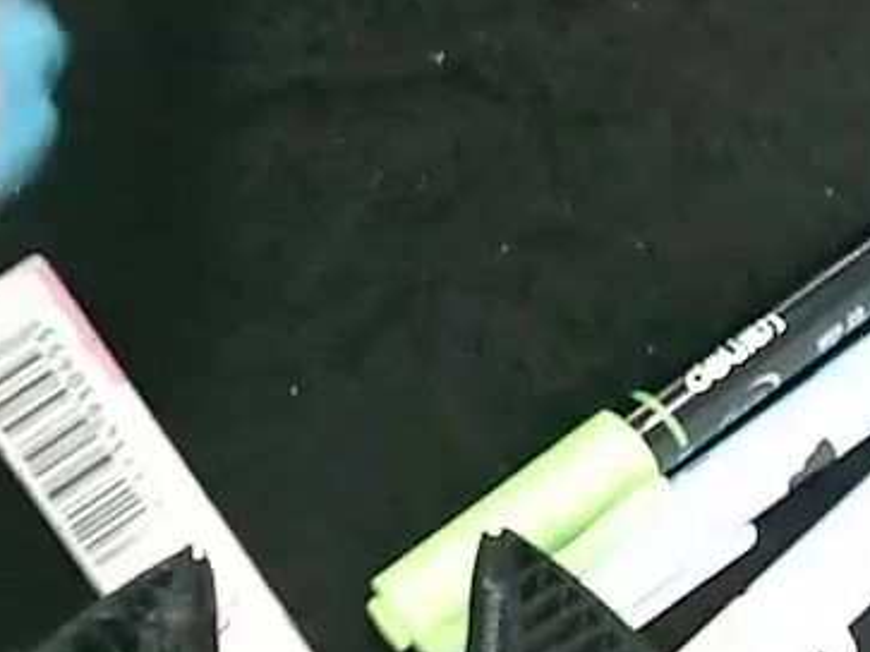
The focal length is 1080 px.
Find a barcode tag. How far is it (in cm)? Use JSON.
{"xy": [20, 351], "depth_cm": 14.0}
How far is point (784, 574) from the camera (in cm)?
14.4
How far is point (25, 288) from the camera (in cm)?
13.9
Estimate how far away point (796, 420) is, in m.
0.144
